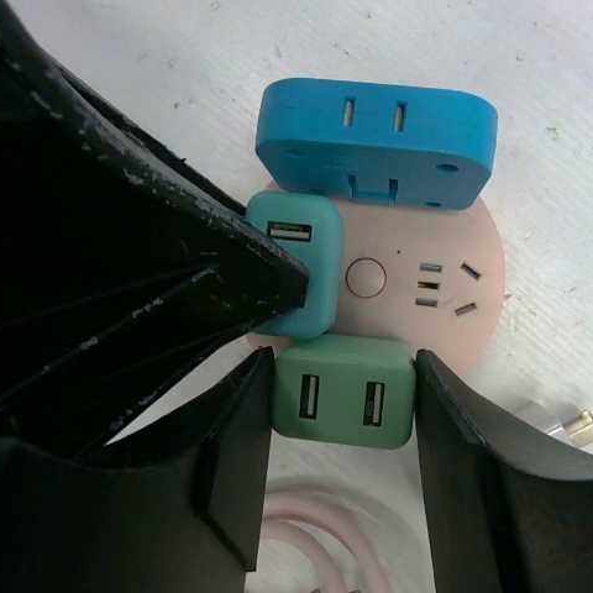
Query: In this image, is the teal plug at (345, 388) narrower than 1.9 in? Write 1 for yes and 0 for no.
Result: 1
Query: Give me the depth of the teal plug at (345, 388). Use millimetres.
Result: 131 mm
